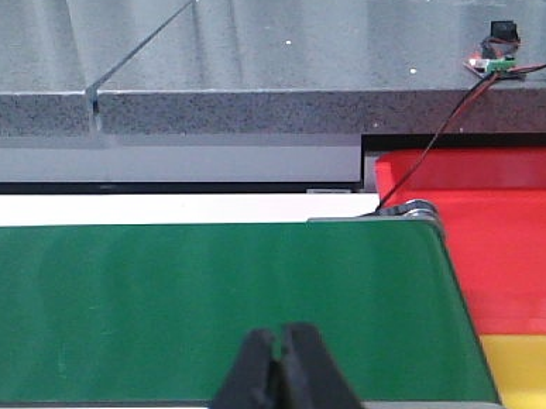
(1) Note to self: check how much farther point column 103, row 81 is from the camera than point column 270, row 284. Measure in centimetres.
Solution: 24.6 cm.
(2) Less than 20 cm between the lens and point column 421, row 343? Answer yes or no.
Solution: No.
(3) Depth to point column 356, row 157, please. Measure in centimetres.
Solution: 59.5 cm.
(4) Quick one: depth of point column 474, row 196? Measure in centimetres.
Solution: 57.9 cm.
